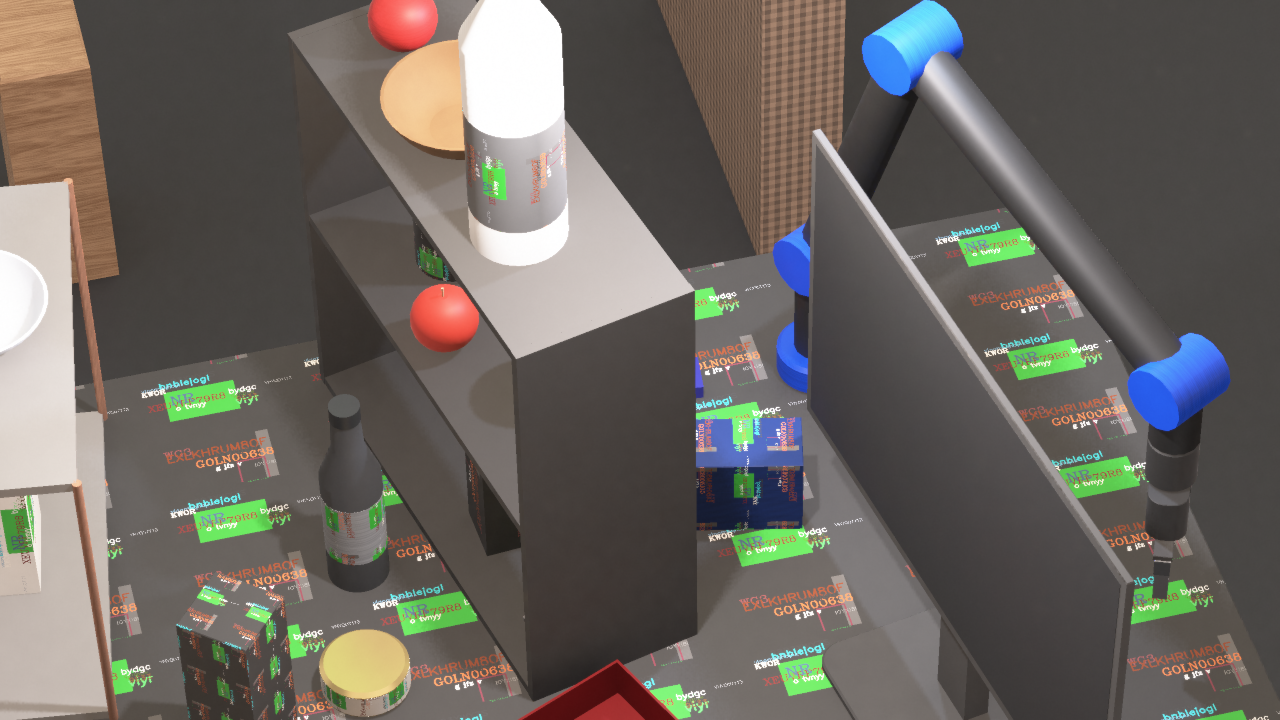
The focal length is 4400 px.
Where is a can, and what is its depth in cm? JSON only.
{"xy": [365, 673], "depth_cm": 411.9}
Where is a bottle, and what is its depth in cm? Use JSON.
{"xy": [352, 503], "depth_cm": 414.2}
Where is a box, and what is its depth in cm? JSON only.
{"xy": [749, 473], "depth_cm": 422.4}
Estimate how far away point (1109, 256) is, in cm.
396.5
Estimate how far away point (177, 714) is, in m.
4.134
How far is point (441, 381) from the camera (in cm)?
409.9
